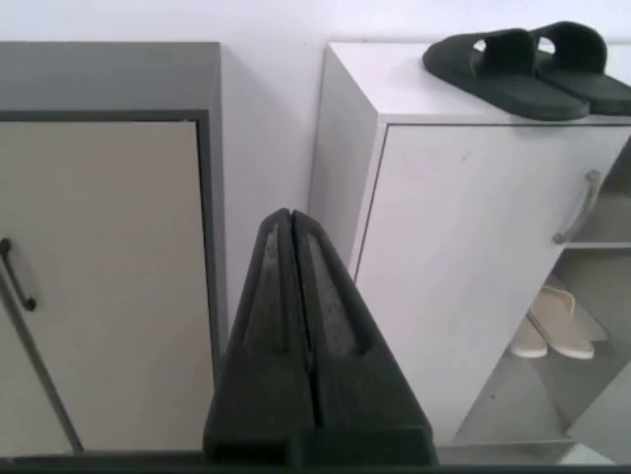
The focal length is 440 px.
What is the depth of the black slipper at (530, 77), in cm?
43.7
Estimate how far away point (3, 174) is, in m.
0.395
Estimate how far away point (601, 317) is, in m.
0.684
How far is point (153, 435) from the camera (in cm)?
68.8
